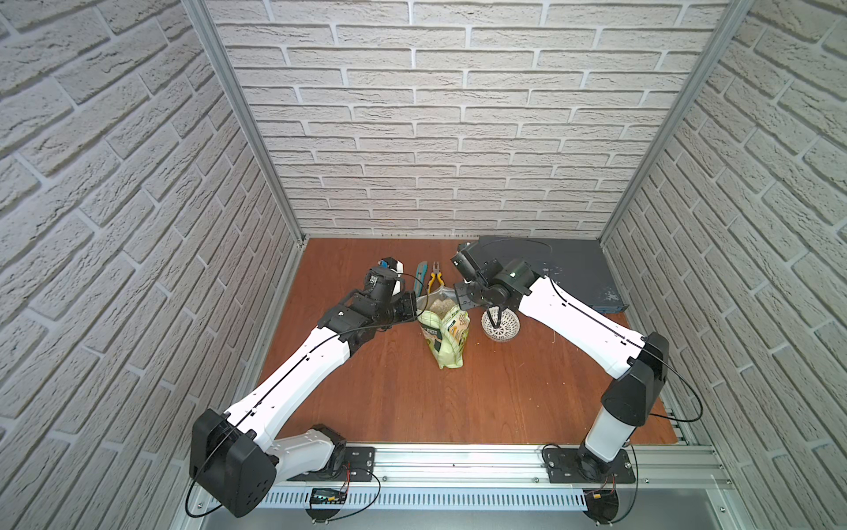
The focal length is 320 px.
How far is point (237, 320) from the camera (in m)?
0.897
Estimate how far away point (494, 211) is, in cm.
118.4
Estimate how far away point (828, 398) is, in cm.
54.8
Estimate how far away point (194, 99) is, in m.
0.720
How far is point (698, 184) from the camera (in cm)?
82.0
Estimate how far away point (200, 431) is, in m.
0.399
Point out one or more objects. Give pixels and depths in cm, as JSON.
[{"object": "right black round connector", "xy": [602, 507], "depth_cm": 71.6}, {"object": "left green circuit board", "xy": [318, 496], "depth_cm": 73.8}]
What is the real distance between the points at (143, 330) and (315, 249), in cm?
64.6
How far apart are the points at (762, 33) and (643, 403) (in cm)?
81.6
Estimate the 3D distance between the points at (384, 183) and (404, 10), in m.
0.482
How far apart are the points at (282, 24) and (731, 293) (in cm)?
120.8
